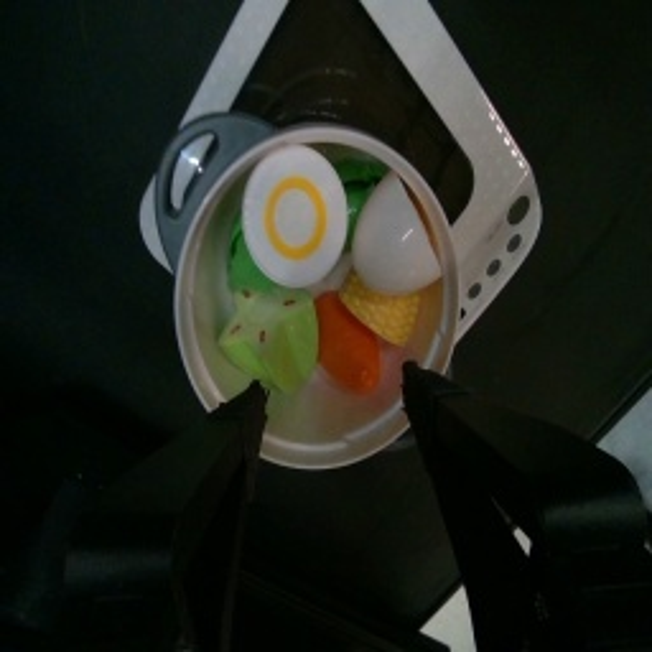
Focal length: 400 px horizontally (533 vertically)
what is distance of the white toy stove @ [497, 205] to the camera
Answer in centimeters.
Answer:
23.3 centimeters
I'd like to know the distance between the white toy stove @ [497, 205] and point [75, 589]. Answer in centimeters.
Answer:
23.6 centimeters
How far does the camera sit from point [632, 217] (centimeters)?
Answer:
25.4 centimeters
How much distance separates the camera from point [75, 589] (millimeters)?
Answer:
68 millimeters
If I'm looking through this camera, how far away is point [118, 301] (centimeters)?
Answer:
25.6 centimeters
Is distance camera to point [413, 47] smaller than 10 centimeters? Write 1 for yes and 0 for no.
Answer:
0
